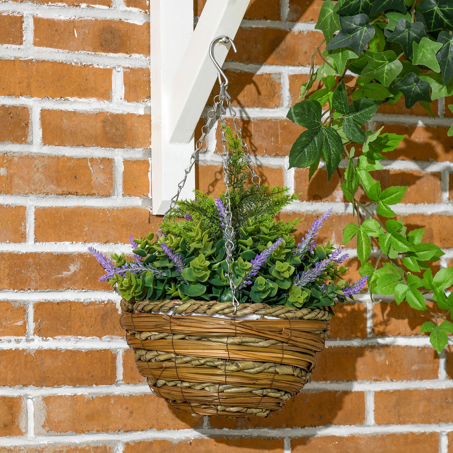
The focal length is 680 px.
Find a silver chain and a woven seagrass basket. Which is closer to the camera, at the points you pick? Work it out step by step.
Silver chain: pixel (225, 163), depth ~ 82.7 cm
Woven seagrass basket: pixel (224, 352), depth ~ 74.6 cm
Comparison: 74.6 < 82.7
Answer: woven seagrass basket
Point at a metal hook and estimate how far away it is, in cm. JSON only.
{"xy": [213, 60], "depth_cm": 84.3}
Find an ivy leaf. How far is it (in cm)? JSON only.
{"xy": [331, 149], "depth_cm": 86.0}
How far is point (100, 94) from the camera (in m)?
0.990
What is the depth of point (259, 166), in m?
1.026
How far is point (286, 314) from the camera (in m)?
0.763
